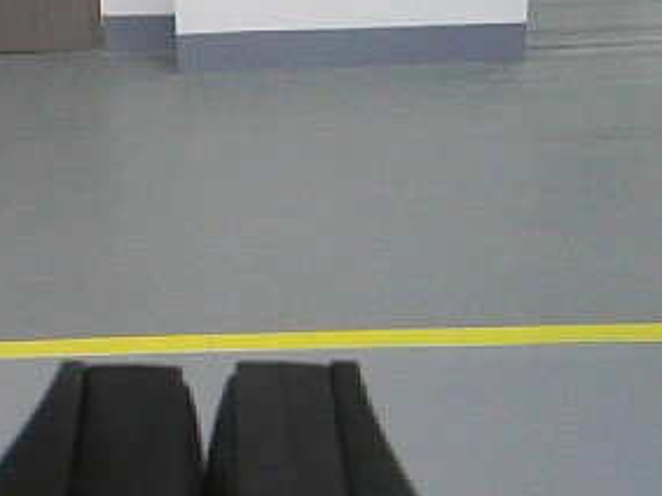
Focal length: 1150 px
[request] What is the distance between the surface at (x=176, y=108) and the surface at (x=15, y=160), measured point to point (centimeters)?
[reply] 46.9 centimeters.
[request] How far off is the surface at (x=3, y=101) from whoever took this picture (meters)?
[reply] 2.926 meters.
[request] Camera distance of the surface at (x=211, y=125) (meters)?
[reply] 2.760 meters.
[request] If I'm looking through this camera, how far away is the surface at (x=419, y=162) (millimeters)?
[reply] 2537 millimeters.
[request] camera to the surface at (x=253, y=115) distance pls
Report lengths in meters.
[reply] 2.808 meters.
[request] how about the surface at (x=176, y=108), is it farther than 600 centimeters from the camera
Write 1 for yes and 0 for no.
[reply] 0
